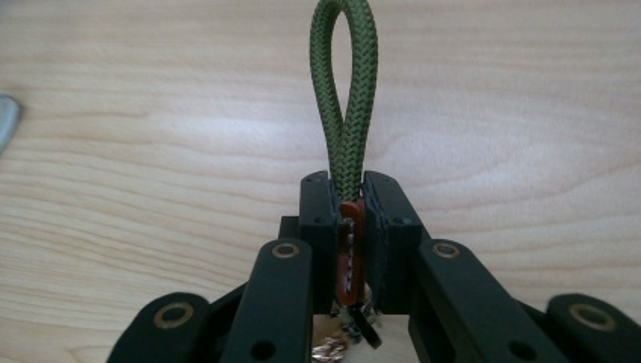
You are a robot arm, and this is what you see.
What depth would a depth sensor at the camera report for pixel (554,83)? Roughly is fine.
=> 0.15 m.
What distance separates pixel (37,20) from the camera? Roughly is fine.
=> 0.20 m.
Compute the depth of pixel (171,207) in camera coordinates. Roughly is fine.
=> 0.17 m.
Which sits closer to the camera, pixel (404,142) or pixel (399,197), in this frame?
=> Pixel (399,197).
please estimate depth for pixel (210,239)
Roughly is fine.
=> 0.16 m.
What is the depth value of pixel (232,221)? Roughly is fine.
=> 0.16 m.
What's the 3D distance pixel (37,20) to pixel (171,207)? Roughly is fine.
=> 0.15 m.
